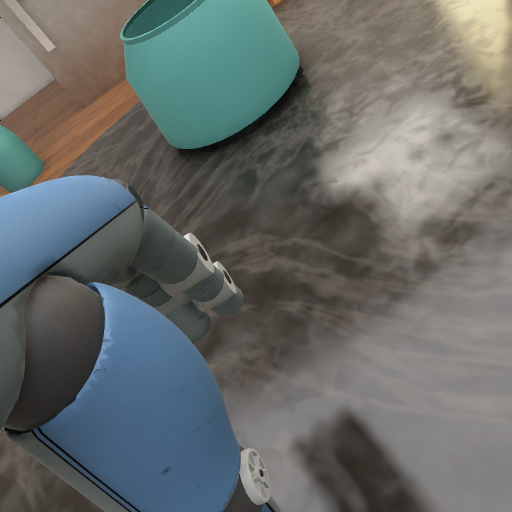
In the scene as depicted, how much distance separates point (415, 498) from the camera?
12.02 inches

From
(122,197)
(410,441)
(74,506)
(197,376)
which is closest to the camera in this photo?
(197,376)

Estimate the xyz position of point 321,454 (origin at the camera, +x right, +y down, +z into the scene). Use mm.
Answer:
(50, 152, 353)

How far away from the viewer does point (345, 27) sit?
2.457ft

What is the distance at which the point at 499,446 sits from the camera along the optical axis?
0.300m

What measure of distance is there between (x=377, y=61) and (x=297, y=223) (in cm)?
29.1

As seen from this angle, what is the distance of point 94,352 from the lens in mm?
110

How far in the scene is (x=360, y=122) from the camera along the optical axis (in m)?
0.578

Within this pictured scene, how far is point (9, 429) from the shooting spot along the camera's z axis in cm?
11.5

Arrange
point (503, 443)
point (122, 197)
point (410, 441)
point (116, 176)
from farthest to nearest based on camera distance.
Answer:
point (116, 176) → point (410, 441) → point (503, 443) → point (122, 197)

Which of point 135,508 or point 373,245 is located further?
point 373,245

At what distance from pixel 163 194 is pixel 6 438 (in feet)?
1.254

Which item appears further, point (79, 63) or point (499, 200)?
point (79, 63)

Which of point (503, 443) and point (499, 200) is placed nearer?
point (503, 443)

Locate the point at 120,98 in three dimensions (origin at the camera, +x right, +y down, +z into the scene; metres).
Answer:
(-0.754, -0.877, 2.569)

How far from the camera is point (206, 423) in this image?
0.128 m

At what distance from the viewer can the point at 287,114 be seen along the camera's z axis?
67.4 cm

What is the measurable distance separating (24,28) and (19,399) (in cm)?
290.4

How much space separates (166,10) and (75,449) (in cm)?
78.8

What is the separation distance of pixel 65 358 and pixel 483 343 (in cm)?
32.3

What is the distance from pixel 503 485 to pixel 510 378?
71mm

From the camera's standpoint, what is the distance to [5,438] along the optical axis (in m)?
0.543

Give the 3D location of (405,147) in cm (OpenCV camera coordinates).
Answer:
(16.6, -12.0, 51.2)
